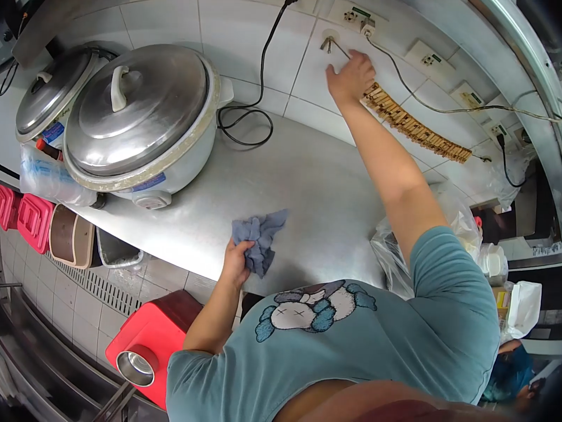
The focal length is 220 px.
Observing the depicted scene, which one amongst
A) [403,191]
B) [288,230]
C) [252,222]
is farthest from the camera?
[288,230]

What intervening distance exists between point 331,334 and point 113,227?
0.675 meters

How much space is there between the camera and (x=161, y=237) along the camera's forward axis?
574 millimetres

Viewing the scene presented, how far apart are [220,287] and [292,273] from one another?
24.4 cm

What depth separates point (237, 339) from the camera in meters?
0.265

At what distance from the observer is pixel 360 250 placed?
690 mm

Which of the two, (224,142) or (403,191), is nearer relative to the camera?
(403,191)

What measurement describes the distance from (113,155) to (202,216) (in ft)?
1.091

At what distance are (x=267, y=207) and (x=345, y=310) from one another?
0.447 m

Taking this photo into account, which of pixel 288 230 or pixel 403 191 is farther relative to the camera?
pixel 288 230

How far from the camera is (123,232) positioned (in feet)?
1.765

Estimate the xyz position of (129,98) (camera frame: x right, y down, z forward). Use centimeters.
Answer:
(-31.2, -23.5, 32.1)

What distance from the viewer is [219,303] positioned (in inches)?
16.97

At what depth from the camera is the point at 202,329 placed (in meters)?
0.386

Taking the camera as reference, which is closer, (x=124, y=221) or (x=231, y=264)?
(x=231, y=264)

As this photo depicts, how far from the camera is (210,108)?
40.2 cm

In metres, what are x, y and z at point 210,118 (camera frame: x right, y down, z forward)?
(-0.146, -0.193, 0.404)

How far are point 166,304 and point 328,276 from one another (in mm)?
718

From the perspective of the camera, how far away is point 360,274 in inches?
26.43

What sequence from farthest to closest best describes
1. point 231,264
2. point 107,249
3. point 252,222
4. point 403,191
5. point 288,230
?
point 107,249 → point 288,230 → point 252,222 → point 231,264 → point 403,191

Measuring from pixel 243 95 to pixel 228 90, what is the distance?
21.0cm

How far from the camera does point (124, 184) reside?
1.117ft

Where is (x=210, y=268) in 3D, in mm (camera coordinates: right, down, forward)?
(-204, 170, 594)
